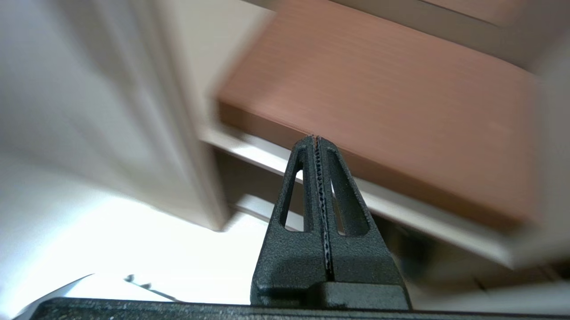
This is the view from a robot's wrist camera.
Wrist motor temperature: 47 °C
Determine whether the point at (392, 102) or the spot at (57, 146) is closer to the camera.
The point at (392, 102), I think.

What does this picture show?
A black gripper points toward a blurry reddish-brown slab resting on a pale frame, with a bright white area to the left.

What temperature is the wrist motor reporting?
The wrist motor is reporting 47 °C.

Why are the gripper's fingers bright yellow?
They aren't yellow; they're black.

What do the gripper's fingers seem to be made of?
Probably plastic

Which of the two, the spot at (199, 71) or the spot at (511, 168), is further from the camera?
The spot at (199, 71), it's more distant.

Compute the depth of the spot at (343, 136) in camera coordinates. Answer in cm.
Estimated at 57.1 cm.

